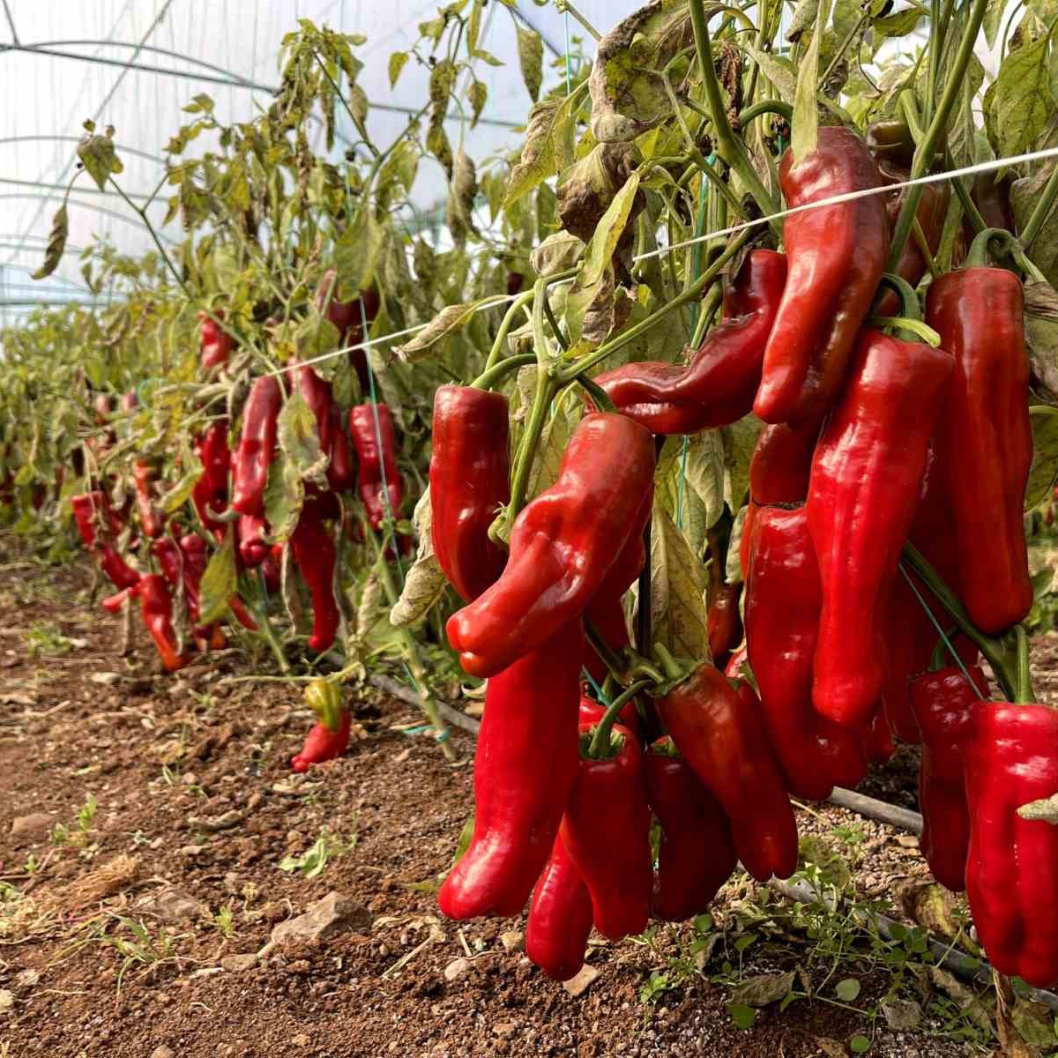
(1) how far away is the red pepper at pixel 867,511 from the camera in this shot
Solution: 58.6 cm
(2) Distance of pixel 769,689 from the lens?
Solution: 66.3 cm
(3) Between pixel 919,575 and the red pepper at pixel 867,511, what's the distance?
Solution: 6.5 cm
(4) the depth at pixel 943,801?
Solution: 66.2 cm
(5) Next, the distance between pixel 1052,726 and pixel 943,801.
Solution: 7.4 cm
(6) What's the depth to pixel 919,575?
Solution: 63.9 cm
